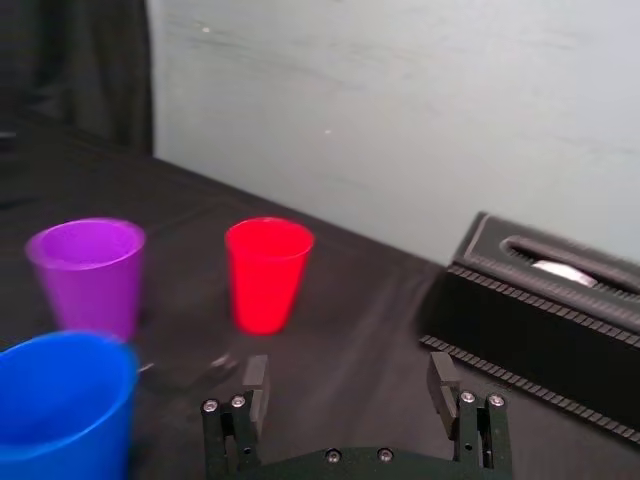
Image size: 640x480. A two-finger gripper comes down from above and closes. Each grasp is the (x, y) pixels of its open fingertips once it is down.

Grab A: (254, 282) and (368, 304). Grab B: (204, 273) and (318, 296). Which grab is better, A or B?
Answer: B

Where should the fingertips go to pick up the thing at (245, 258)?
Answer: [[212, 261], [319, 274]]

